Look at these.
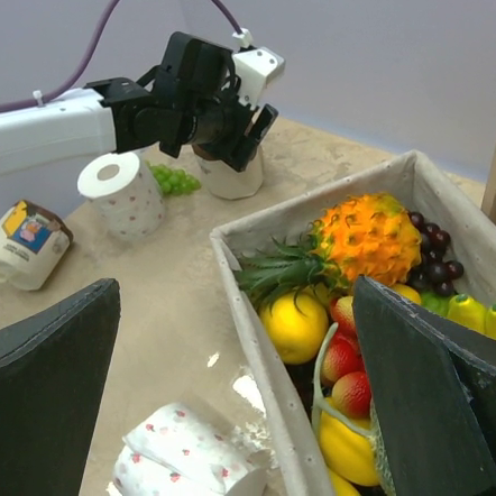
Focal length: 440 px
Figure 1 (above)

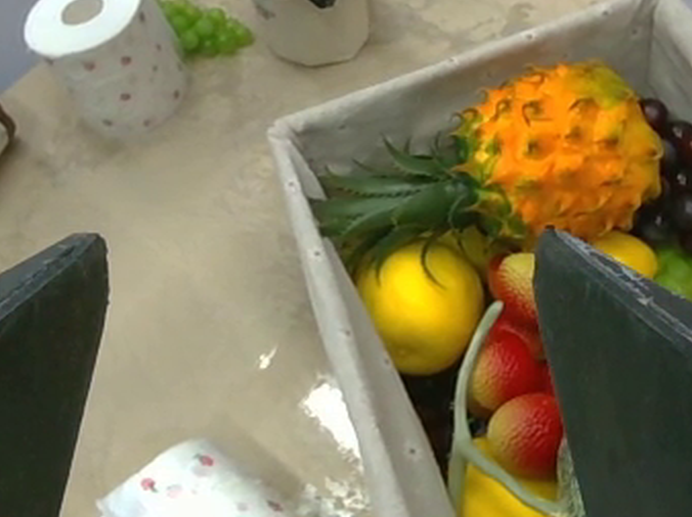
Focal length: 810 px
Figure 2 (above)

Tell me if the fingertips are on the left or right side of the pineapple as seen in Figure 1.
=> left
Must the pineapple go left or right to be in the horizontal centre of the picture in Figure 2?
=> left
